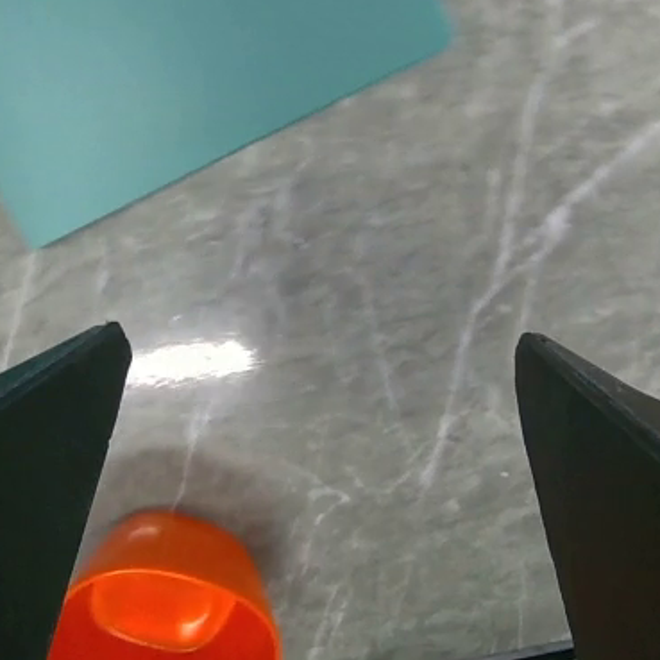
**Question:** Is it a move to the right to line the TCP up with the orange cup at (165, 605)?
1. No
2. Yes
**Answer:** 1. No

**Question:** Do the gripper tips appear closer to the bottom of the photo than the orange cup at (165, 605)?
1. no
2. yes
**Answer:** 1. no

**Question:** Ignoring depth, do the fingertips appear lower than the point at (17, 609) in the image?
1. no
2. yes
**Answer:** 1. no

